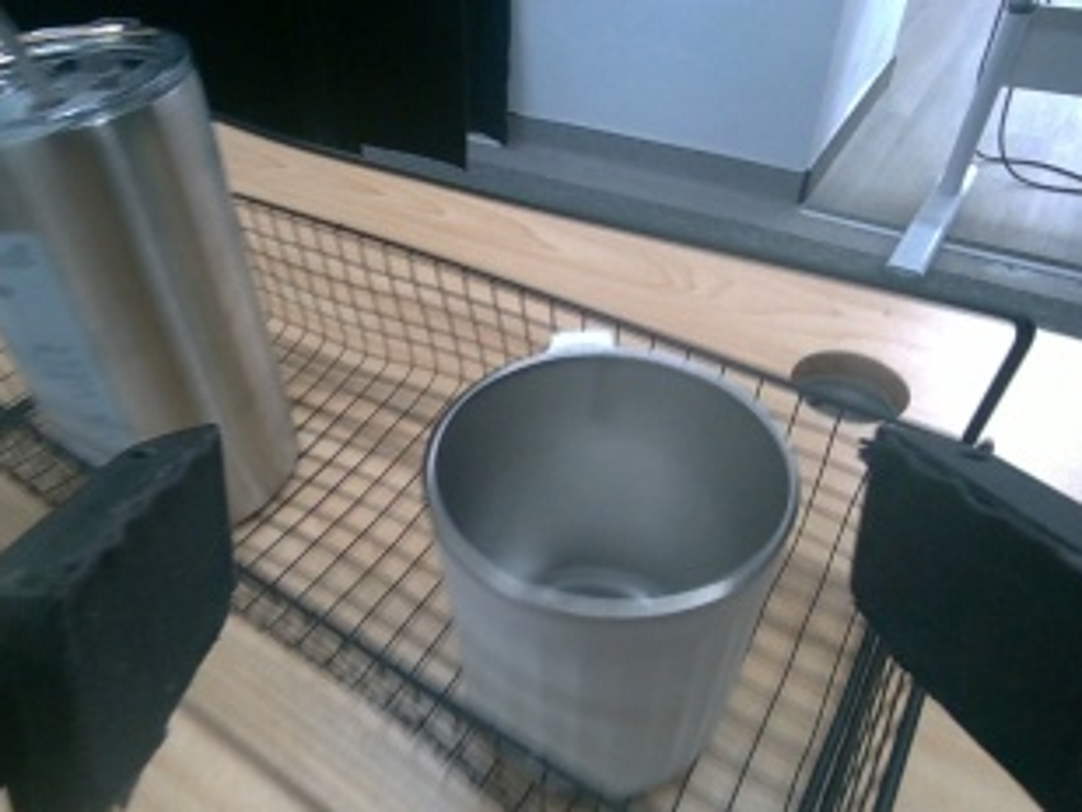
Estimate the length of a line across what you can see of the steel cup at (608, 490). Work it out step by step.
Real span ≈ 10.8 cm
Opposite edges: (518, 735), (658, 354)
Span in the image = sqrt((658 - 518)^2 + (735 - 354)^2) = 406 px
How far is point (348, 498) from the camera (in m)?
0.312
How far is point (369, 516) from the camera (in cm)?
30.4
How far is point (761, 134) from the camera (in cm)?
170.5
